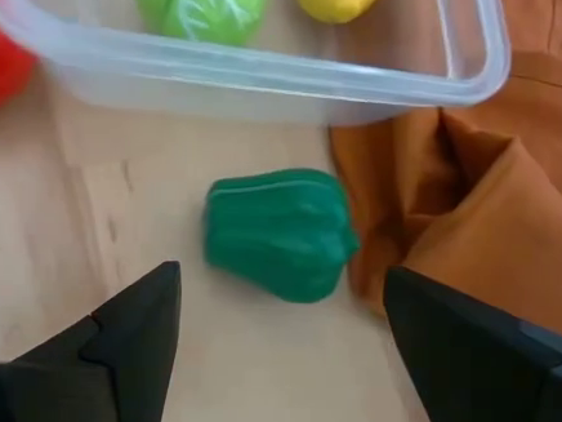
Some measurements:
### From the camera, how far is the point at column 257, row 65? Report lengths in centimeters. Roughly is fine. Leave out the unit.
11

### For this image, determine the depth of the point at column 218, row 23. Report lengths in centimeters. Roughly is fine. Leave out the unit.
15

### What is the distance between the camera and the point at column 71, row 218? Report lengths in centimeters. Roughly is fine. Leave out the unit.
15

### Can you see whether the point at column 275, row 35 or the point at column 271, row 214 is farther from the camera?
point at column 275, row 35

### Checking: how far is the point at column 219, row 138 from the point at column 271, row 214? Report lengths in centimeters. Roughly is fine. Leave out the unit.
5

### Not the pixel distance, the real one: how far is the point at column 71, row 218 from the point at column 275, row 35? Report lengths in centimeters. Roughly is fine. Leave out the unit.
13

